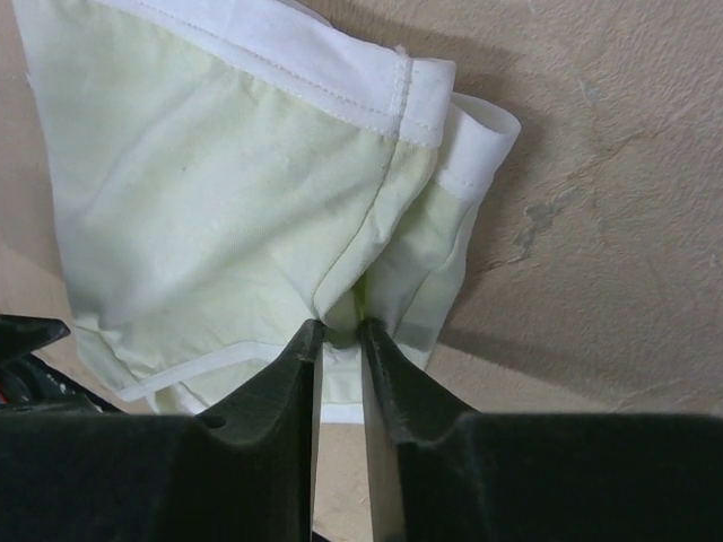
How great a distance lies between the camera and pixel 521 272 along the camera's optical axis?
0.12 m

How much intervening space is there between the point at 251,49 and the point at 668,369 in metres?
0.13

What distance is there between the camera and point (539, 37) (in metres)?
0.09

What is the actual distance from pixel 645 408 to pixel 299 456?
9.5 centimetres

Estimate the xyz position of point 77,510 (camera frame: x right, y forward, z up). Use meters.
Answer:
(-0.018, 0.029, -0.015)

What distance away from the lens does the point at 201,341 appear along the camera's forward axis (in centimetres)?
21.8

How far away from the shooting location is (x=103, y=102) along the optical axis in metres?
0.17

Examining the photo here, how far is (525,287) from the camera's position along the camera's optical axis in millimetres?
124

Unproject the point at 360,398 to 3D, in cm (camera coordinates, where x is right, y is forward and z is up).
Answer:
(0.0, 18.1, -4.7)

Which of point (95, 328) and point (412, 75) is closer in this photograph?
point (412, 75)

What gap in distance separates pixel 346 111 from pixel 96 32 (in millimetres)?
93

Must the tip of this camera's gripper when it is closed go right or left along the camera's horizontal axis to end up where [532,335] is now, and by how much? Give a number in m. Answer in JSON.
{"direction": "right", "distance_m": 0.051}

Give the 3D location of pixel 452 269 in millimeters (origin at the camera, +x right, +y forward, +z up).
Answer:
(23, 128, 0)

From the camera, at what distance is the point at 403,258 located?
0.14m

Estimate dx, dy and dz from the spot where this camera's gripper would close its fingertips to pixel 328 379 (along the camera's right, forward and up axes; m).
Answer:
(-0.006, 0.030, -0.022)

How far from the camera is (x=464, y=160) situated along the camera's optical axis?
0.363ft

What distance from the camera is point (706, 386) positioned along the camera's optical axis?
114 mm

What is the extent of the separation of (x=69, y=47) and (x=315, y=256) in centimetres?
10.9

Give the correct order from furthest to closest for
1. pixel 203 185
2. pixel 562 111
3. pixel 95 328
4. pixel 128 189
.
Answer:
pixel 95 328 → pixel 128 189 → pixel 203 185 → pixel 562 111

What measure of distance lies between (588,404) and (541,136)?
75 mm

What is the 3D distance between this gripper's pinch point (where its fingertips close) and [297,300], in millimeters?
25

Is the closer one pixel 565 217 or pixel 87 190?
pixel 565 217

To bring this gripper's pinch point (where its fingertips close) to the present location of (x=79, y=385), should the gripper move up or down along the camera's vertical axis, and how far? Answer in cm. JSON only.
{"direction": "down", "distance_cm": 6.7}

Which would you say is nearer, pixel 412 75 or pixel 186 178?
pixel 412 75

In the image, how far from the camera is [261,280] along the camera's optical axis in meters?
0.17

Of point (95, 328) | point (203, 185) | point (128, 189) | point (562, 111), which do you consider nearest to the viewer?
point (562, 111)

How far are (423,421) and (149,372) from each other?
21.9 centimetres
